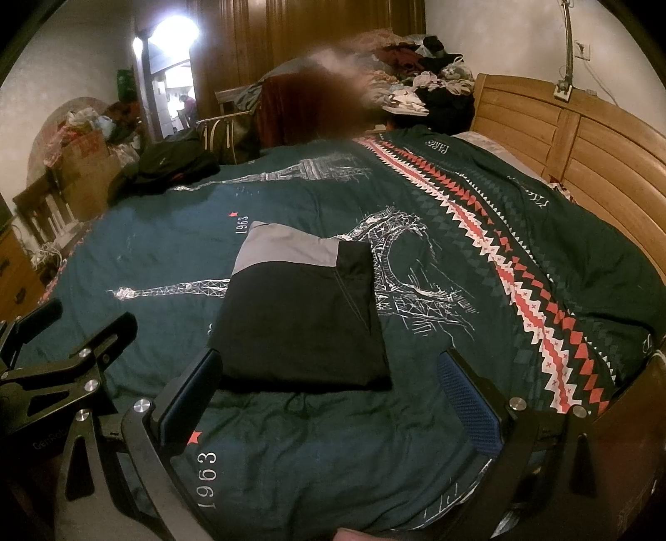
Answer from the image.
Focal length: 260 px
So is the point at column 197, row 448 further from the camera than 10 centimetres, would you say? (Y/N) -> Y
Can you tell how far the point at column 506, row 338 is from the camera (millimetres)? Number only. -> 327
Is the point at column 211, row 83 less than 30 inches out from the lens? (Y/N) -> N
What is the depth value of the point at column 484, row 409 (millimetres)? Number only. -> 68
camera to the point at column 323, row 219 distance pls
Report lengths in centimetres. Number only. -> 60.9
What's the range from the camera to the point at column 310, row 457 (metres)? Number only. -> 0.251
